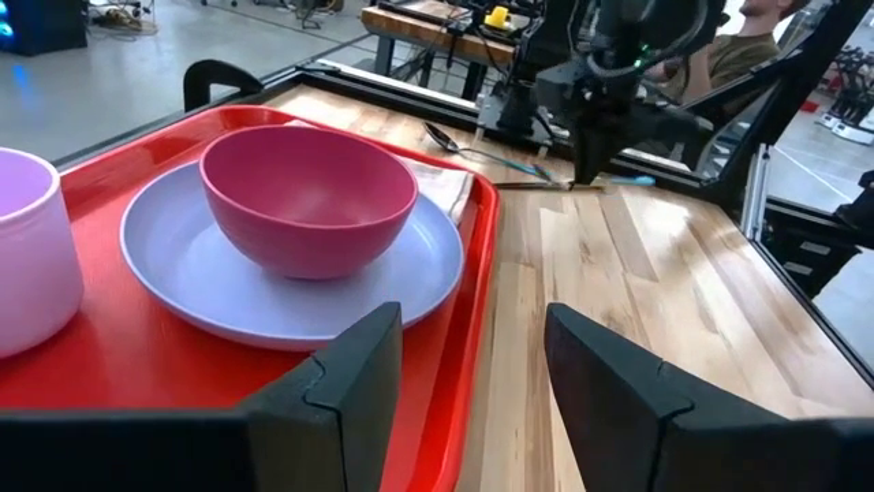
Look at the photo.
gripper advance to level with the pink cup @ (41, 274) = 113 mm
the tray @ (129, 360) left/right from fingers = Left: 191 mm
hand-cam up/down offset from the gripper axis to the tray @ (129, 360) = Down: 92 mm
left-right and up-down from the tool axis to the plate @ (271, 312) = Left: 127 mm; down: 89 mm
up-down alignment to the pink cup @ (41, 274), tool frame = Down: 35 mm
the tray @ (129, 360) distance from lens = 254 mm
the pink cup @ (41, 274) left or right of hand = Left
